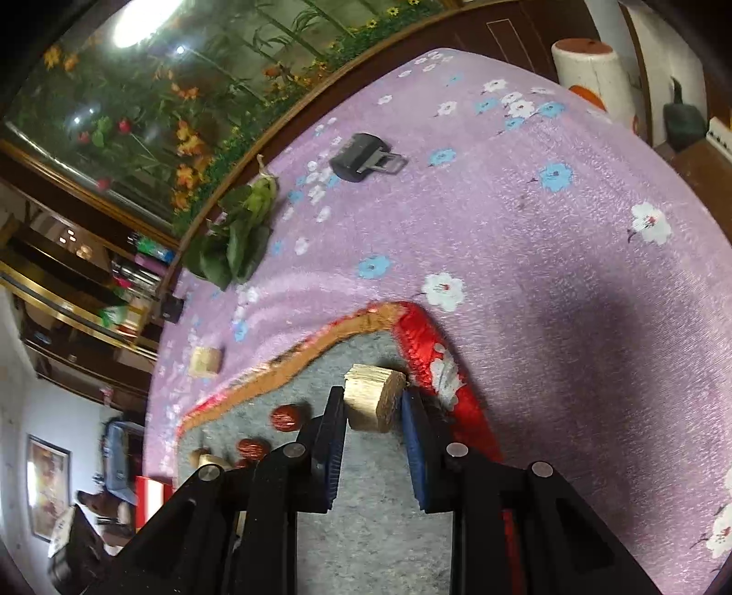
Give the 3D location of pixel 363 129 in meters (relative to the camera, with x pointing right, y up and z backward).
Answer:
(-0.006, 0.245, -0.292)

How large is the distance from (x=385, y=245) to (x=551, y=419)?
0.487 feet

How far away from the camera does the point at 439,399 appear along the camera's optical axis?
114mm

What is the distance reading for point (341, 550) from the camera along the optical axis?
0.393 ft

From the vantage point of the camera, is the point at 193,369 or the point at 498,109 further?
the point at 193,369

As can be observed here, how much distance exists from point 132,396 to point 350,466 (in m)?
4.43

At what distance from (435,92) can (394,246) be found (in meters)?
0.22

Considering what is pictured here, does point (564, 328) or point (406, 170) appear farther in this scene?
point (406, 170)

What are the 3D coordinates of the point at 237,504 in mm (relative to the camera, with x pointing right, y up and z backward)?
(-37, -50, -62)

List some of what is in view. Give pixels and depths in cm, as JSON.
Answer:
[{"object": "pale cut chunk", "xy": [371, 402], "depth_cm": 11.1}]

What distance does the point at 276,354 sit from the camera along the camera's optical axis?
212mm

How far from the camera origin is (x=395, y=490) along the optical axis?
117mm

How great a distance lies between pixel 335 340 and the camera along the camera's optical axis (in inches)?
6.38

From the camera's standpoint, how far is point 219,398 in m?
0.25

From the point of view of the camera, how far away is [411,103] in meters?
0.25

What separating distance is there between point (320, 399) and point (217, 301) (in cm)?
29.8

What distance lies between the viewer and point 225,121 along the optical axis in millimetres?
878

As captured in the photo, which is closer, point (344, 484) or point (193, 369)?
point (344, 484)
